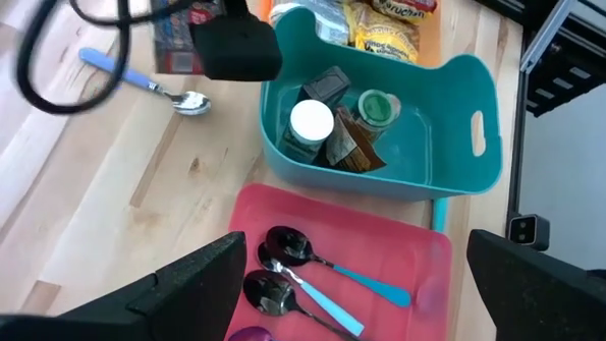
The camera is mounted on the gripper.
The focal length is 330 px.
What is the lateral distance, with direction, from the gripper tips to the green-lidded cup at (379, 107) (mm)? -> 44 mm right
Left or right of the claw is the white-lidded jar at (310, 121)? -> Left
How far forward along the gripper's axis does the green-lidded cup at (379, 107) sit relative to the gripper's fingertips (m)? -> 0.270 m
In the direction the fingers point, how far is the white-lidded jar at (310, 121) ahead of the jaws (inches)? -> 9.3 in
